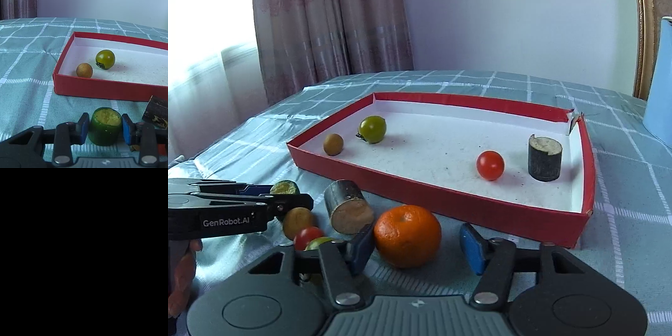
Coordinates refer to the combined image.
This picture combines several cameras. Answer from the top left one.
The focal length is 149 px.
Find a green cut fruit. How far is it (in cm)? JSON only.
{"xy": [105, 128], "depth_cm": 13.2}
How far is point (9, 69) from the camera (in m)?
0.23
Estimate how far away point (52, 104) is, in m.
0.18
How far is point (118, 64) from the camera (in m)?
0.29
